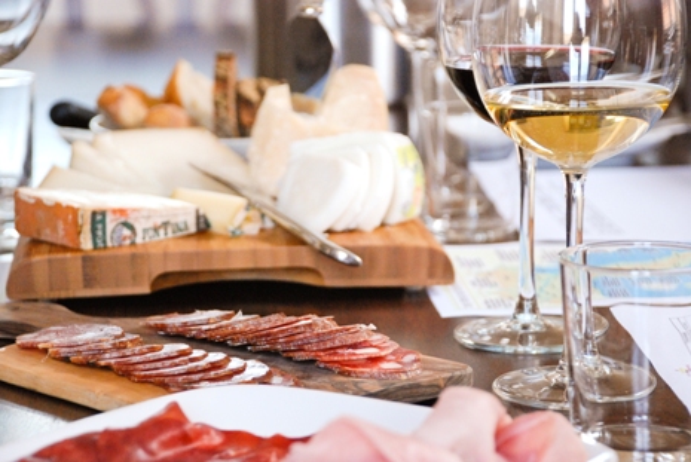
How wide is the wine glass stem located at <577, 239>, for grasping purposes? (in cm)
Answer: My estimate is 0.8 cm.
Looking at this photo, what's the depth of the wooden serving board located at <225, 265>? (in cm)
Answer: About 109.5 cm.
How long is the wine glass stem located at <577, 239> at its longest point? (in cm)
Answer: Maybe 10.6 cm.
Please tell me the depth of the hard cheese block located at <101, 217> as seen from the camera. (in cm)
Answer: Close to 109.5 cm.
how big is the hard cheese block located at <101, 217> lengthwise
(in cm)
Answer: It measures roughly 12.9 cm.
